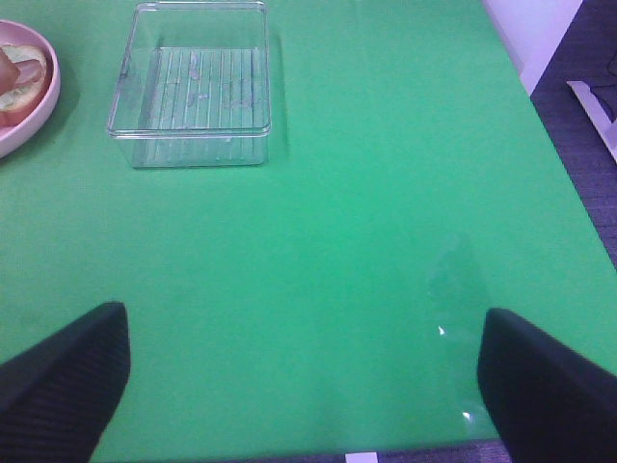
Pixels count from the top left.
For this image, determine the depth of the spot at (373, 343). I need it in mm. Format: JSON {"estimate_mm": 343}
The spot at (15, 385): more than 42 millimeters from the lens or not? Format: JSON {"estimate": true}
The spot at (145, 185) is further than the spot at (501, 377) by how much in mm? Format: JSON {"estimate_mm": 303}
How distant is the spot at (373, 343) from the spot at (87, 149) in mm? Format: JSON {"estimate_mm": 300}
